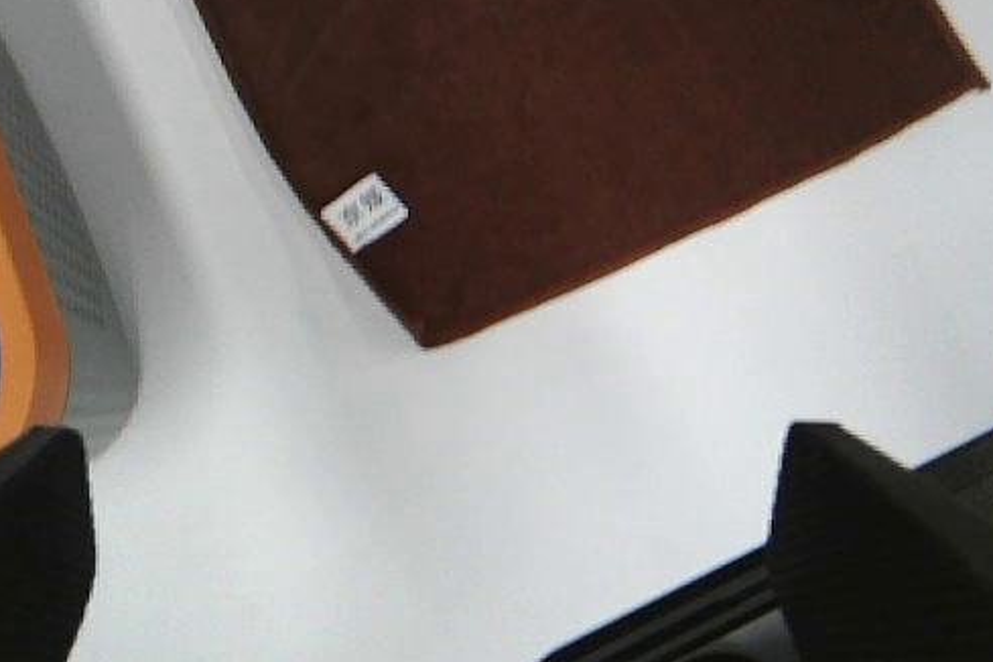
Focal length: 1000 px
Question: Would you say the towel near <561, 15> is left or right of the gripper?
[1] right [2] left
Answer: 1

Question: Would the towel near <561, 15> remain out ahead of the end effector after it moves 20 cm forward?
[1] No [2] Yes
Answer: 2

